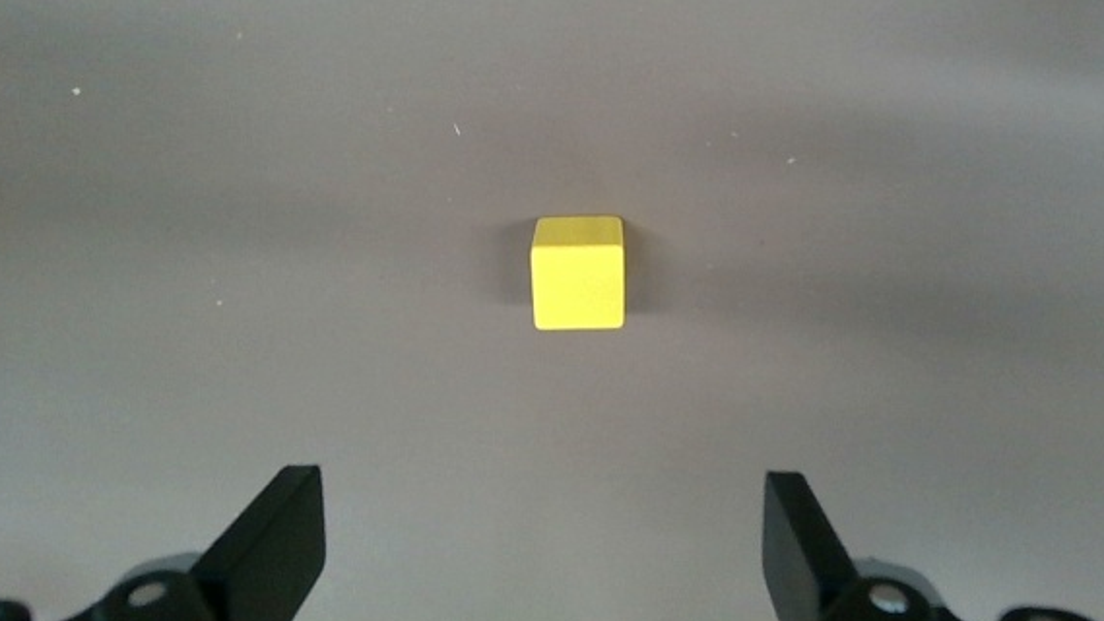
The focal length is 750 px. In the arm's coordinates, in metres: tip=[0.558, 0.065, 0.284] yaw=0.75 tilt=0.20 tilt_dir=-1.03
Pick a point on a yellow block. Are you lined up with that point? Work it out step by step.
Yellow block: pixel (577, 251)
Going straight down, the gripper lands at: (596, 166)
Offset right in the image ≈ -0.009 m
Offset up in the image ≈ -0.033 m
Image right, in the arm's axes = (cos(yaw), sin(yaw)) = (cos(0.75), sin(0.75)) = (0.732, 0.682)
Image up, in the arm's axes = (-sin(yaw), cos(yaw)) = (-0.682, 0.732)
Move = offset right × image right + offset up × image up = -0.009 × (0.732, 0.682) + (-0.033) × (-0.682, 0.732) = (0.016, -0.030) m
Target = tip + move = (0.558, 0.065) + (0.016, -0.030) = (0.574, 0.035) m
Distance to move = √(0.016² + (-0.030)²) = 0.034 m
Lined up (within 0.02 m)? 0.034 ≥ 0.02, so no
